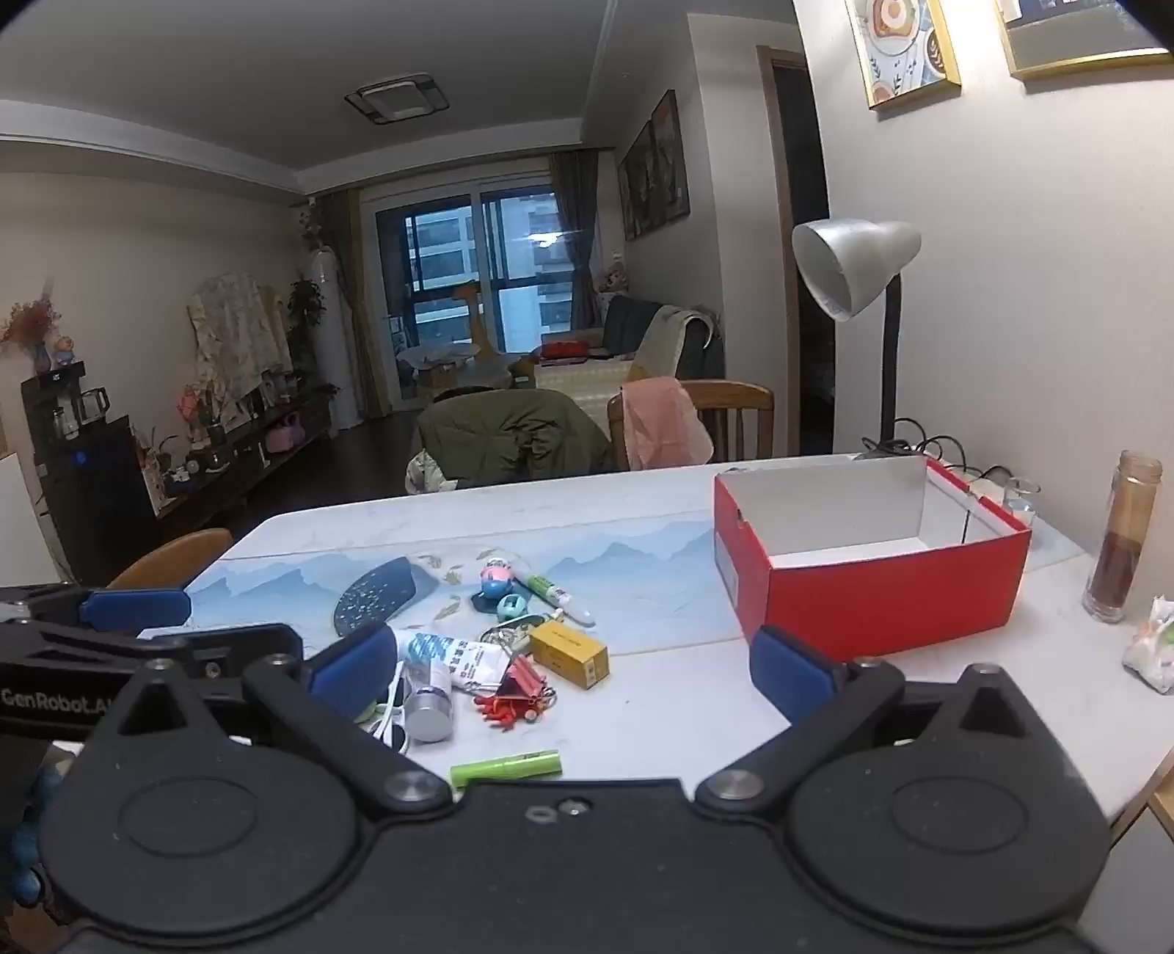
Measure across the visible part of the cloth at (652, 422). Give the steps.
Physical size ≈ 20.8 cm
Endpoints: (623, 426), (698, 418)
Size in pixels = √((698 − 623)² + (426 − 418)²) = 75 px
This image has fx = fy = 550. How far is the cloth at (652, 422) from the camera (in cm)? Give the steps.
Distance from the camera = focal length × physical size ÷ size in pixels = 550 × 20.8 ÷ 75 = 152.5 cm
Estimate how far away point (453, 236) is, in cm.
470.4
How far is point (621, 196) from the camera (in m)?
4.130
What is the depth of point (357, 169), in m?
3.966
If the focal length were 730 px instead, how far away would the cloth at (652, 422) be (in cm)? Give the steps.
Distance from the camera = focal length × physical size ÷ size in pixels = 730 × 20.8 ÷ 75 = 202.5 cm
